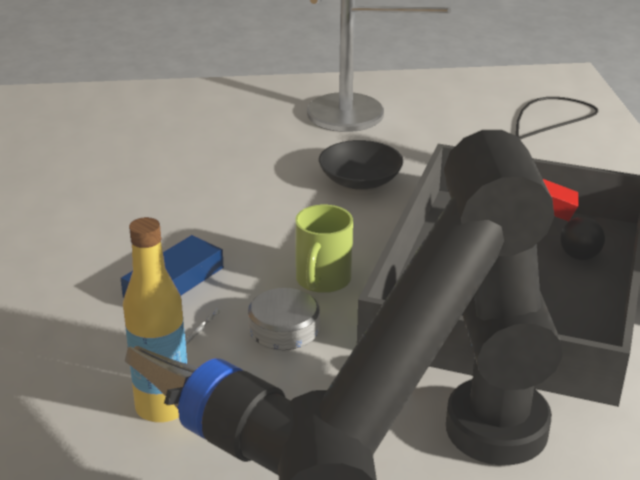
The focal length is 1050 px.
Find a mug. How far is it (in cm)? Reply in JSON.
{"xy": [323, 251], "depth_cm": 129.0}
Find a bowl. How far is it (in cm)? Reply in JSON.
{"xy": [360, 163], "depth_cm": 159.5}
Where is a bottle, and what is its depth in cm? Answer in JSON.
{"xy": [152, 316], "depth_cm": 104.8}
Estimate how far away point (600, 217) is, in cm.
147.3
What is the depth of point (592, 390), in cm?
114.7
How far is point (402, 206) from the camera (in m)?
1.502
